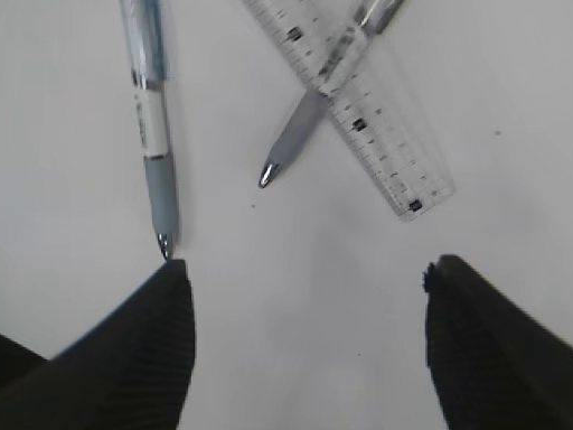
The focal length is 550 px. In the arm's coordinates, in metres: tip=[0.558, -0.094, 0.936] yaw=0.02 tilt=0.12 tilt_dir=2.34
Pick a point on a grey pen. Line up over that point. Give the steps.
Grey pen: pixel (346, 41)
Going straight down, the gripper lands at: (325, 114)
Gap right in the image: about 0.009 m
Gap up in the image: about 0.032 m
Image right, in the arm's axes = (cos(yaw), sin(yaw)) = (cos(0.02), sin(0.02)) = (1.000, 0.020)
Image up, in the arm's axes = (-sin(yaw), cos(yaw)) = (-0.020, 1.000)
Move = gap right * image right + gap up * image up = 0.009 * (1.000, 0.020) + 0.032 * (-0.020, 1.000) = (0.008, 0.032) m
New position = tip + move = (0.558, -0.094) + (0.008, 0.032) = (0.566, -0.062) m
Distance to move = sqrt(0.008^2 + 0.032^2) = 0.033 m
Lined up already (within 0.02 m)? 0.033 >= 0.02, so no
